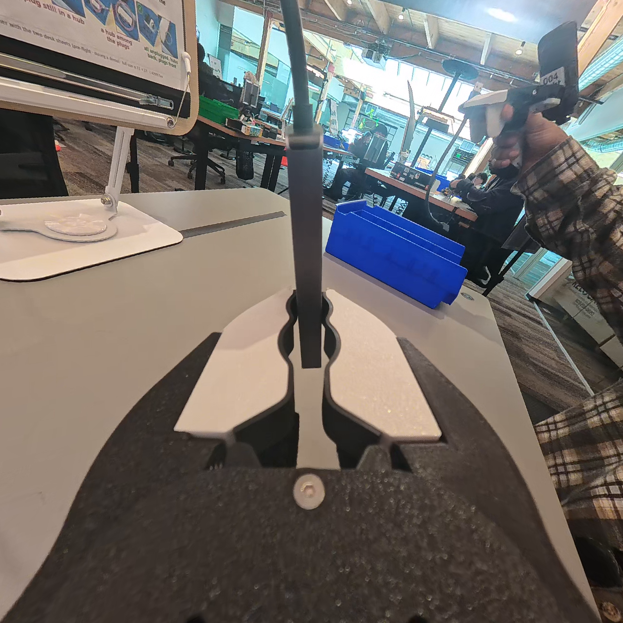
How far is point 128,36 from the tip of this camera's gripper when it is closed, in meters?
0.37

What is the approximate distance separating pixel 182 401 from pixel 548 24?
15.997 feet

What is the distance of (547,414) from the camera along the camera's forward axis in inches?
65.74

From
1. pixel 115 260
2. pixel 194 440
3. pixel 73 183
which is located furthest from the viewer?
pixel 73 183

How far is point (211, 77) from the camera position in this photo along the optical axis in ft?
10.43

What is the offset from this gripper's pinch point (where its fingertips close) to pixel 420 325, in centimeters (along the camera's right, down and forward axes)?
(19.3, 3.4, 31.9)

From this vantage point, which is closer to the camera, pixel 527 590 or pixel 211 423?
pixel 527 590

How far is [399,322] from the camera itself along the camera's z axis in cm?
44.5

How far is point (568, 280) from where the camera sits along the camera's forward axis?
3380 mm

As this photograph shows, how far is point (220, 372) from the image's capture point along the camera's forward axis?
79 millimetres

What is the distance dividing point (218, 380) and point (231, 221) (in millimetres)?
539

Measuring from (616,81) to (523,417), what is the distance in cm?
706.7

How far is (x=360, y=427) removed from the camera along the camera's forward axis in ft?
0.22

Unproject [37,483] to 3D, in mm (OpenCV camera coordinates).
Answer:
(-160, 101, 153)

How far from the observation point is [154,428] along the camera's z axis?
0.06 m

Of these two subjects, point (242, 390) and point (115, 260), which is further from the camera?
point (115, 260)

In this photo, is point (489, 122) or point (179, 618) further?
point (489, 122)

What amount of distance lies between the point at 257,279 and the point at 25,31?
0.30 metres

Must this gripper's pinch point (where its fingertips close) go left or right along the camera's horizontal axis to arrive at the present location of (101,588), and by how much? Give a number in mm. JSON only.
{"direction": "left", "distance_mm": 30}

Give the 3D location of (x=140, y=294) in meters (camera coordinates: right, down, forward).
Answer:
(-0.197, -0.019, 0.301)

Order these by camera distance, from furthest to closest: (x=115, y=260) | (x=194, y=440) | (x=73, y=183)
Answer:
(x=73, y=183) → (x=115, y=260) → (x=194, y=440)

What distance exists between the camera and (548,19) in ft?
9.19

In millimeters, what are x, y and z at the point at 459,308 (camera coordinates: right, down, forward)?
(336, -8, 591)

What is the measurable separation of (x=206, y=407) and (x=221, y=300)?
289mm

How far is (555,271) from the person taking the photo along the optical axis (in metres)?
3.45

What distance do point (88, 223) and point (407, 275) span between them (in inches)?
20.71

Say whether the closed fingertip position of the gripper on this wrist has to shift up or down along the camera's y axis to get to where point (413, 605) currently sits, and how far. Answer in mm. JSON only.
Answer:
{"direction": "down", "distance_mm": 52}
